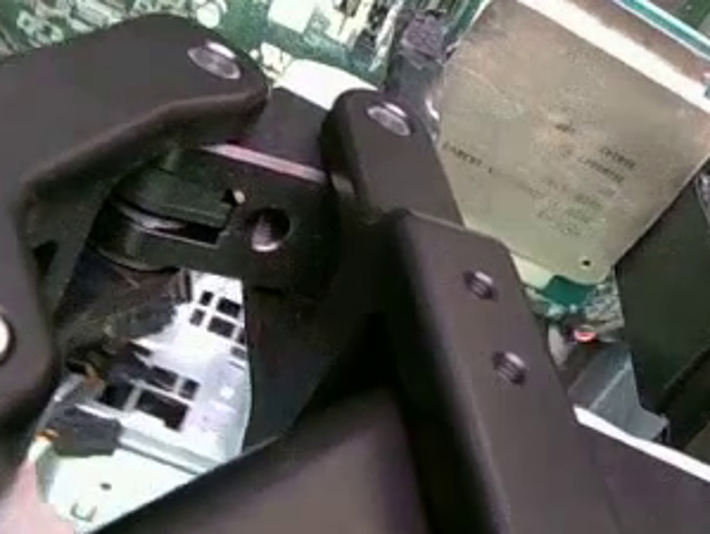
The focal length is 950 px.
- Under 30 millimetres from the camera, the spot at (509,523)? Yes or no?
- no
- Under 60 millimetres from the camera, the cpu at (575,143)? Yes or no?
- no
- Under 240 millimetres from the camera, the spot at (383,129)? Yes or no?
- yes
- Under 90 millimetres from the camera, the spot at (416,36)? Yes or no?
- no
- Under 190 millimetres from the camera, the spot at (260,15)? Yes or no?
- no
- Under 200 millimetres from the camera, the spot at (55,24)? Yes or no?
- no
